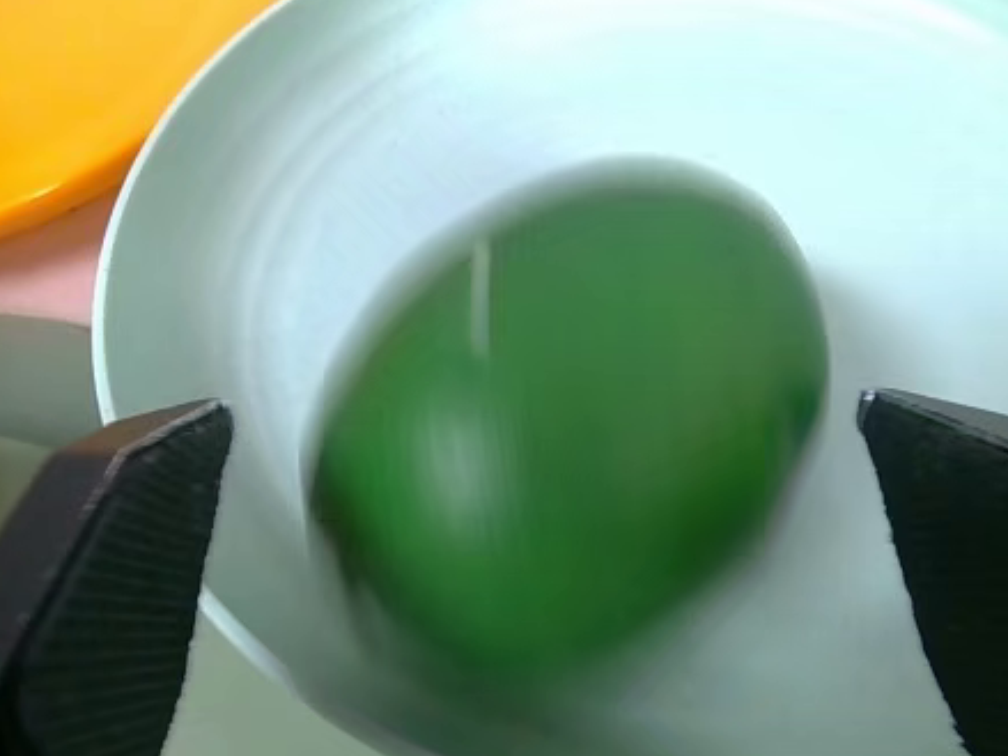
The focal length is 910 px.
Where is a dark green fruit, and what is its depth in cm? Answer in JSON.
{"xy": [572, 428], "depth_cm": 9.9}
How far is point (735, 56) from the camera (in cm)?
19.2
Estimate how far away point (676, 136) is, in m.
0.187
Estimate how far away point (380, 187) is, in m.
0.186
